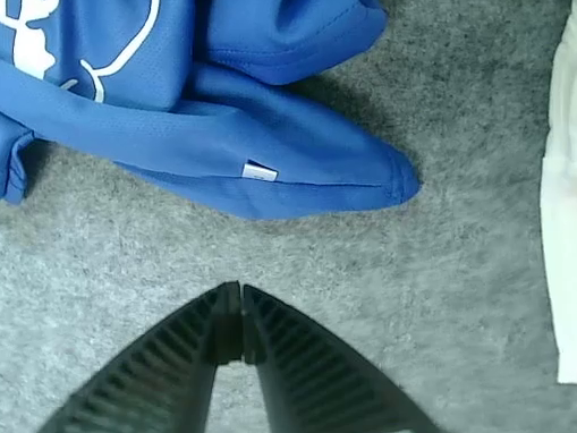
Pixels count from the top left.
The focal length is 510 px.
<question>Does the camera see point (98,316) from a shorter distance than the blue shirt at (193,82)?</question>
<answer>Nope</answer>
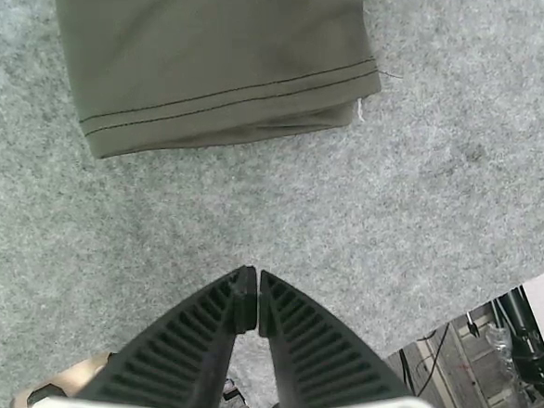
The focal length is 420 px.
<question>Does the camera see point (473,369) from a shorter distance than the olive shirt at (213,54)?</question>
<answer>Nope</answer>
